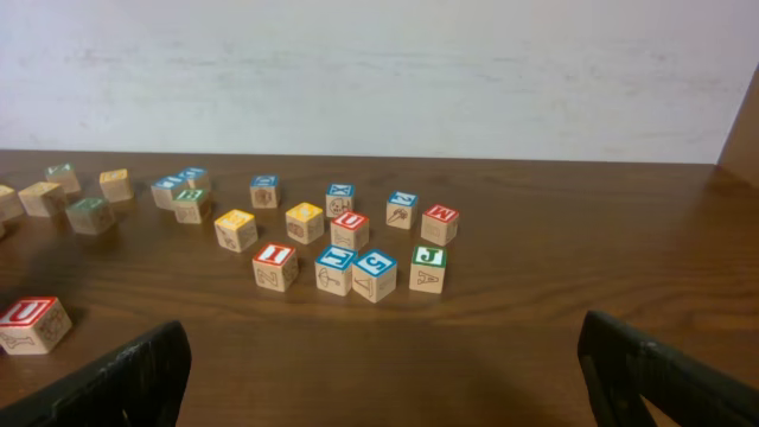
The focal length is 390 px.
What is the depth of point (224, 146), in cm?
61.5
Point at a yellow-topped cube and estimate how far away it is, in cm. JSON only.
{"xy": [304, 217], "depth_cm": 39.9}
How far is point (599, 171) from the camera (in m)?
0.584
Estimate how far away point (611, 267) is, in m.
0.385
